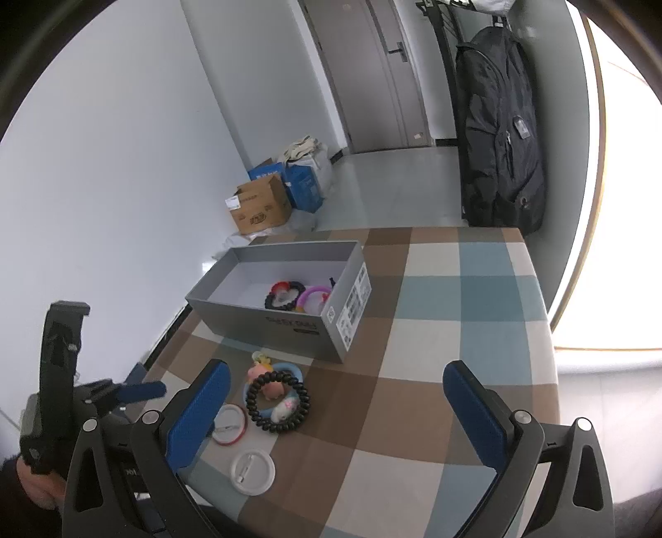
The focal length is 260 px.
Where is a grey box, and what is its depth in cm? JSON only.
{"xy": [244, 320], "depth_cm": 22.5}
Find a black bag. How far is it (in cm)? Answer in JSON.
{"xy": [504, 187], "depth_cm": 35.9}
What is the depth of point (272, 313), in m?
0.20
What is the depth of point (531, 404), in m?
0.13
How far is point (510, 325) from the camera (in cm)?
18.7
